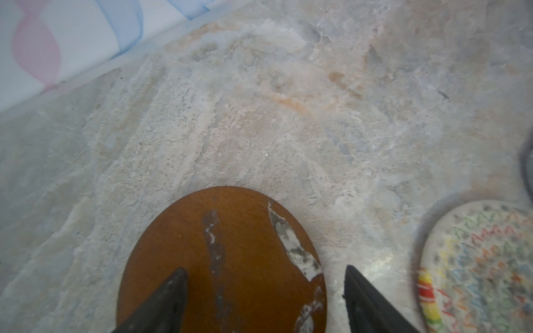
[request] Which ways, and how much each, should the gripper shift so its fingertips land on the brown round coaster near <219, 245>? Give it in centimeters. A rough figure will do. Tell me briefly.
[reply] Looks like 2 cm left, 2 cm up and 0 cm forward.
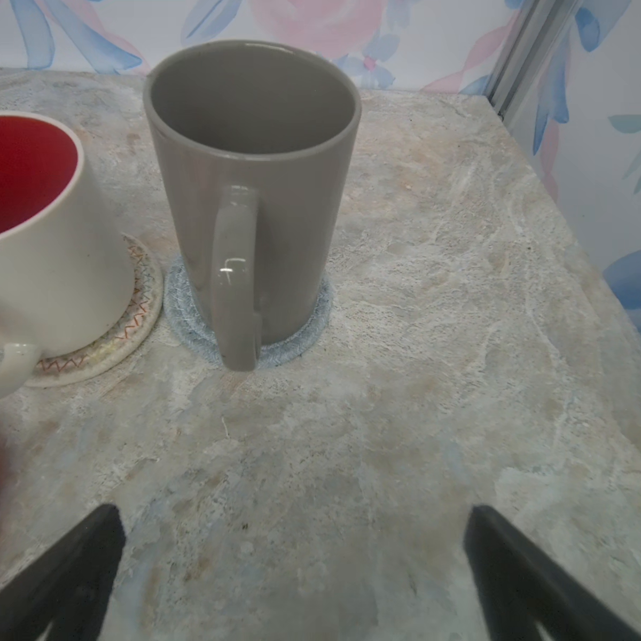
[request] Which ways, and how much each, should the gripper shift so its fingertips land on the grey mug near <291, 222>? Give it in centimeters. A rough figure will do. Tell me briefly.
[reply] Looks like 0 cm left, 6 cm up and 8 cm forward.
